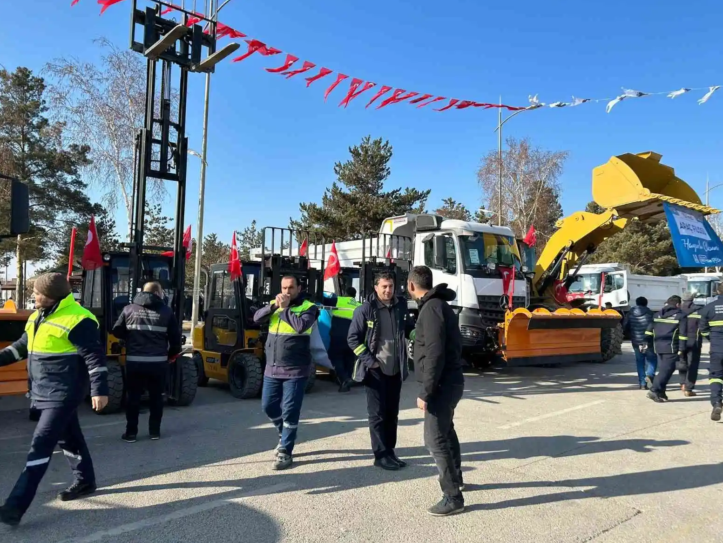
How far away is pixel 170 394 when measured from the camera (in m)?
7.29

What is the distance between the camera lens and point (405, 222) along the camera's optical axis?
467 inches

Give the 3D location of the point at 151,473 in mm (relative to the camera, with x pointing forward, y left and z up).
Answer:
(4699, 1813, -1742)

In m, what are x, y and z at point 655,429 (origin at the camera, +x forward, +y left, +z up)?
(6.49, -3.52, -1.90)

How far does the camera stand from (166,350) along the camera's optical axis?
5.85 metres

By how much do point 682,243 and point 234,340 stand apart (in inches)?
303

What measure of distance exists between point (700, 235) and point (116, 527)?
10234mm

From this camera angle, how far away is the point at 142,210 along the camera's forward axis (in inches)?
276

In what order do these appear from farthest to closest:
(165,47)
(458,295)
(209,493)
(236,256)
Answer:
(458,295) → (236,256) → (165,47) → (209,493)

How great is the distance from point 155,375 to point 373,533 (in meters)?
3.16

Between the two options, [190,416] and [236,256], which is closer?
[190,416]

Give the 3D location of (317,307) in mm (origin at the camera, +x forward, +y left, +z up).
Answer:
(5320, 432, -356)

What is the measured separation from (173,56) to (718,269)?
44.6 metres

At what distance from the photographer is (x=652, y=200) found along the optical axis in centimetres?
1006

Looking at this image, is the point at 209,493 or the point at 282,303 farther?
the point at 282,303

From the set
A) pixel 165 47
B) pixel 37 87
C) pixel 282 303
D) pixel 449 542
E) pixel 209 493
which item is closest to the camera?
pixel 449 542

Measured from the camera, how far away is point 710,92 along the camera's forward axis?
9832mm

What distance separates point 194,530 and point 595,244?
11.6m

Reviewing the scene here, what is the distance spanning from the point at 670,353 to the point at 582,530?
5816 mm

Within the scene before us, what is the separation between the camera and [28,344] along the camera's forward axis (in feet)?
13.2

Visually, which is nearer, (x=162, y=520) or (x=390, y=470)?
(x=162, y=520)

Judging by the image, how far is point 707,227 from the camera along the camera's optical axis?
10170 millimetres

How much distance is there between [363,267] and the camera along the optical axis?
404 inches
